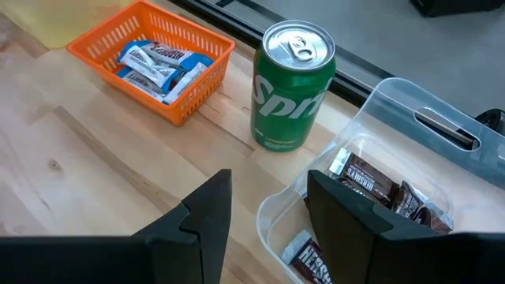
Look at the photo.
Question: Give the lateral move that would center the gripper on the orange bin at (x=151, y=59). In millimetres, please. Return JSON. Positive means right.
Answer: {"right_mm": -134}

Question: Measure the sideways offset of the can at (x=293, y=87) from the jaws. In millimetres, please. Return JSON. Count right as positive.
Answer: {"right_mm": 19}

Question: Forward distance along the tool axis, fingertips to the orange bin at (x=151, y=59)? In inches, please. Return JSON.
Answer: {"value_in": 9.1}

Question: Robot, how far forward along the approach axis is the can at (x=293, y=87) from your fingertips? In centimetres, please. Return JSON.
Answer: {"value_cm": 9.4}

